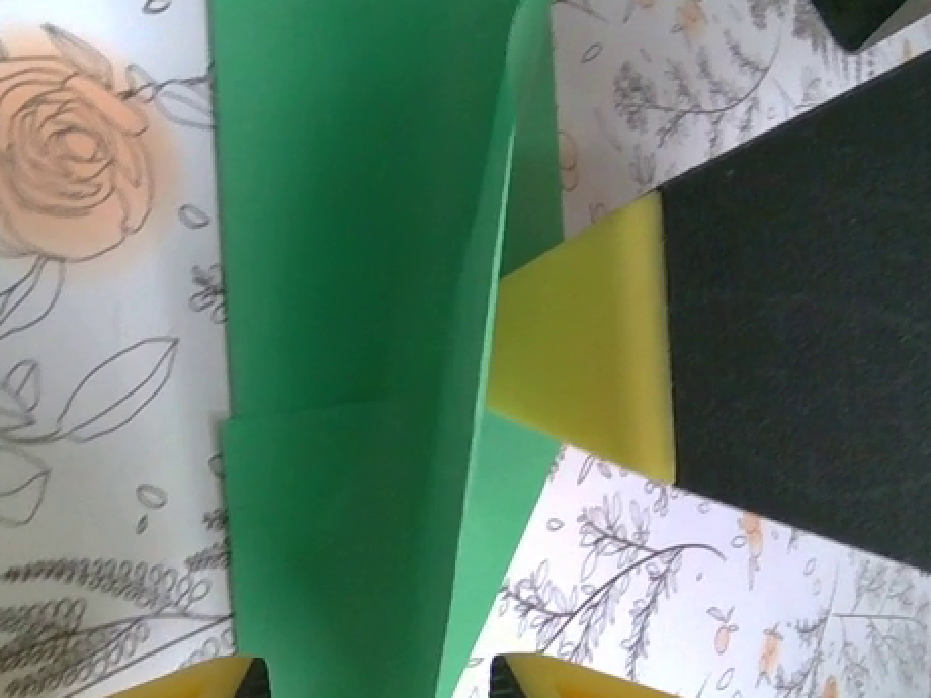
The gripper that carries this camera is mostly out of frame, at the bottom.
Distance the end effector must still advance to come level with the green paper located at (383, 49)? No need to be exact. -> 0.08 m
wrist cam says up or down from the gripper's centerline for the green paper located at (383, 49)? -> up
